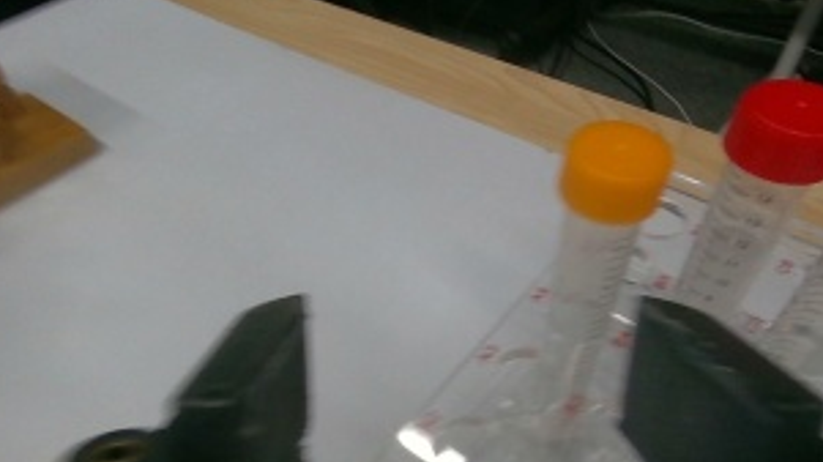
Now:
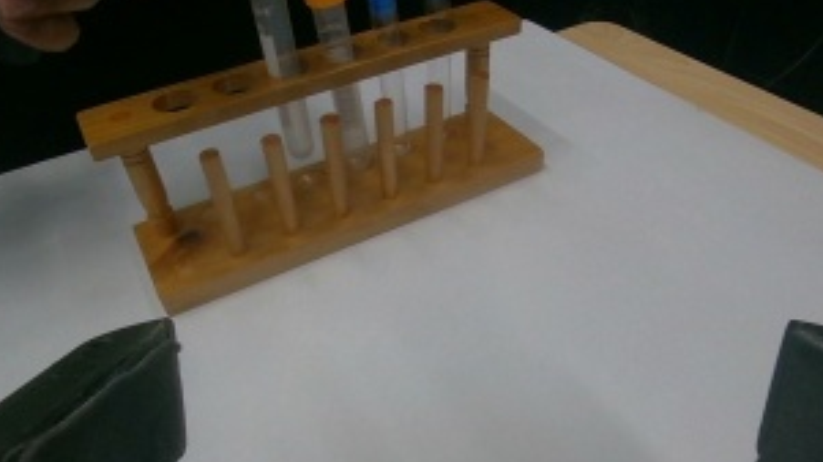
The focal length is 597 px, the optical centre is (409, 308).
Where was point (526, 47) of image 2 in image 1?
[108, 11]
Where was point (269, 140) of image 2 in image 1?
out of view
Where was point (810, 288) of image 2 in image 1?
[367, 220]
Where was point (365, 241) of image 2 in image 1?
out of view
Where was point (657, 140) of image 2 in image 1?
[235, 91]
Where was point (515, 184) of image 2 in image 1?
[66, 175]
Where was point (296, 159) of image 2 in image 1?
out of view
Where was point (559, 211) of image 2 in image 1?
[112, 197]
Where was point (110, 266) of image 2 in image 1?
out of view
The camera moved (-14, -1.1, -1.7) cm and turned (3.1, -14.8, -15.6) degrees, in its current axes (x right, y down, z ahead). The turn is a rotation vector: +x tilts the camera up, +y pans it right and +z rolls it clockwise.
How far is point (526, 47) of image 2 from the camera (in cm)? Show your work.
In image 1: (108, 11)
Lens distortion: small
Without the rotation = (108, 11) rotated by (-3.1, 14.8, 15.6) degrees = (361, 26)
Shift in x = 361 - 526 = -165 px
Pixels from centre = 361 - 409 = -48 px
Depth = (focal length × move right - pixels from centre × move ahead) / shift = (597 × (-14) - (-48) × (-1.7)) / (-165) = (-8358 - 81.6) / (-165) = -8439.6 / (-165) = 51.1 cm
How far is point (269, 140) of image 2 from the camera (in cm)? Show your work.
In image 1: out of view, so can't triangulate
Depth ≈ 28.3 cm
